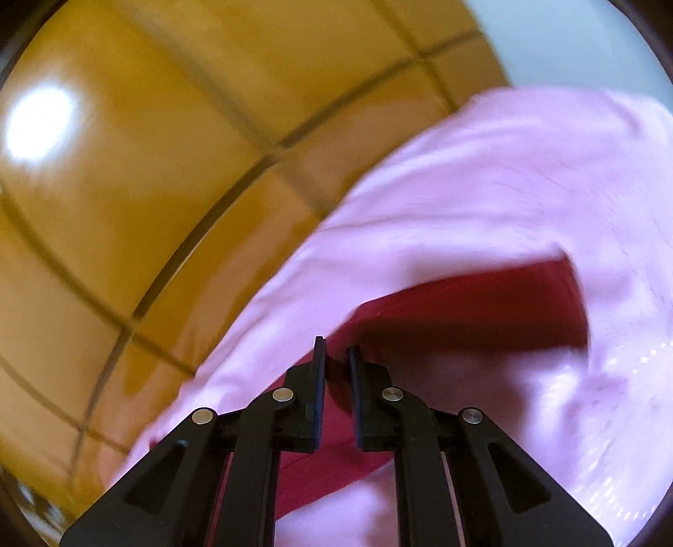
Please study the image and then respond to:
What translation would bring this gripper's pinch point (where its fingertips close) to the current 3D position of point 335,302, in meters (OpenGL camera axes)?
(-0.002, 0.015, -0.123)

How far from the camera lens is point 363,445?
0.062 m

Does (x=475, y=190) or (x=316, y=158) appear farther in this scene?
(x=316, y=158)

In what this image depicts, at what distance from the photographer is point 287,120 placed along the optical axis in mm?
319

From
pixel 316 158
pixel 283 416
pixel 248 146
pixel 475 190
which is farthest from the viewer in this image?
pixel 316 158

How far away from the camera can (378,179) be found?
0.353 meters

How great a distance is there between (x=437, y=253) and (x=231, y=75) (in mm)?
351

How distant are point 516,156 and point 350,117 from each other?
0.259 m

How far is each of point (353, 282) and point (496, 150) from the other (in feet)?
0.771

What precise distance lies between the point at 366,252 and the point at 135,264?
0.320 metres

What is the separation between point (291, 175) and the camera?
0.355 metres

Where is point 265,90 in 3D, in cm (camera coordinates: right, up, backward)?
(-10.0, 26.8, -28.5)

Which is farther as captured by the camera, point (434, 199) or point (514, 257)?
point (434, 199)

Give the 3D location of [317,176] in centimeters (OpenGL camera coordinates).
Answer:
(-2.9, 15.7, -37.3)

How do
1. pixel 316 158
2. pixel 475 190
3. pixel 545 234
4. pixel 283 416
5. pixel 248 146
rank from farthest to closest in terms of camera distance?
pixel 316 158 → pixel 248 146 → pixel 475 190 → pixel 545 234 → pixel 283 416

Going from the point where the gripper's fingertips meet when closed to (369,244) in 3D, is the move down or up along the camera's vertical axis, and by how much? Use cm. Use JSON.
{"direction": "up", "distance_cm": 7.4}

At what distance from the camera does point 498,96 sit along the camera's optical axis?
319 mm

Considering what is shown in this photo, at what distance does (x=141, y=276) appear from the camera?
0.982 feet

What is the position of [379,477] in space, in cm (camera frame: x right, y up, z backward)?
(2.6, -12.1, -12.4)

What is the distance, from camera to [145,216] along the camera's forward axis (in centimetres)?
27.6

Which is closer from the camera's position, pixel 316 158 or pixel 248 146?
pixel 248 146

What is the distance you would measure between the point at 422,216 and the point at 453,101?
1.309ft

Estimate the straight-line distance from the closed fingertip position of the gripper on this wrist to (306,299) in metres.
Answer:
0.158

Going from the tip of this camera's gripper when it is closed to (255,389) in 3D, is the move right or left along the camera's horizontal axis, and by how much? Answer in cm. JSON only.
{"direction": "left", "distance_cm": 8.4}

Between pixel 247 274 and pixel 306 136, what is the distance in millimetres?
226

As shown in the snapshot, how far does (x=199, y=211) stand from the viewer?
313 millimetres

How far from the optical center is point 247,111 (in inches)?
11.34
